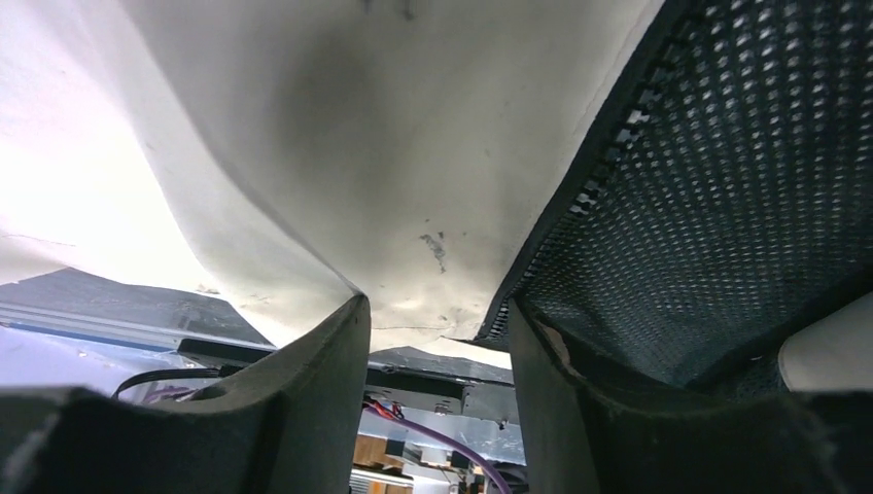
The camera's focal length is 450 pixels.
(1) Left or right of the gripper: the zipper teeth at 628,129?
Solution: right
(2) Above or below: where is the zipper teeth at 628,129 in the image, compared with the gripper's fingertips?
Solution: above
